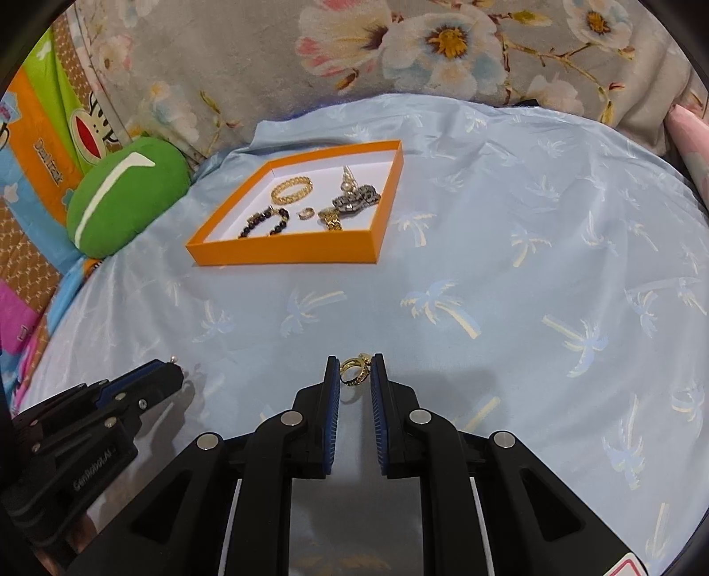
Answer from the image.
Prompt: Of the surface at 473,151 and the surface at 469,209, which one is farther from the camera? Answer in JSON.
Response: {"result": "surface at 473,151"}

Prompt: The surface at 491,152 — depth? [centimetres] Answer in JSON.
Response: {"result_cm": 27.6}

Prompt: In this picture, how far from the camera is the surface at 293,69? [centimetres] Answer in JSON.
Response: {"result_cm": 36.4}

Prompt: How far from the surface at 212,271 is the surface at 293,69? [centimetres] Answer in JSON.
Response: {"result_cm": 40.7}

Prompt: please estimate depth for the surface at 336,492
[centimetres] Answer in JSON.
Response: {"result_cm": 10.8}

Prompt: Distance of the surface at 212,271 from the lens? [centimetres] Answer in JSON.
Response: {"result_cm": 25.7}

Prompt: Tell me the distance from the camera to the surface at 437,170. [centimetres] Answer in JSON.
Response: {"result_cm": 29.0}

